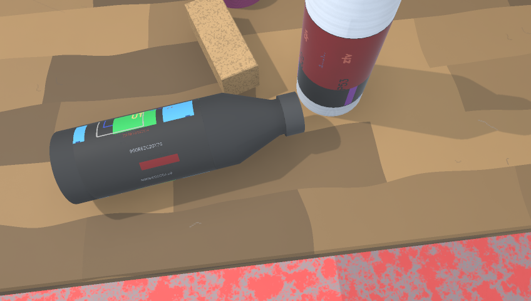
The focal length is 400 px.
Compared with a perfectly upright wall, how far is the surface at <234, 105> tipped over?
~64 degrees
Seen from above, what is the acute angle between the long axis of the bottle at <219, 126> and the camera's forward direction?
~78 degrees
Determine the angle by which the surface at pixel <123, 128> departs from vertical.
~75 degrees
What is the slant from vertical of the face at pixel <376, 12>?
~22 degrees
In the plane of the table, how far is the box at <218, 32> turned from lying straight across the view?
~65 degrees
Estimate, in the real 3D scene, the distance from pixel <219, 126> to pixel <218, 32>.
~3.6 inches
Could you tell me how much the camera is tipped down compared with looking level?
~69 degrees
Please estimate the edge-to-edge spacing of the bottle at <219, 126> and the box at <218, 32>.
~0.5 inches
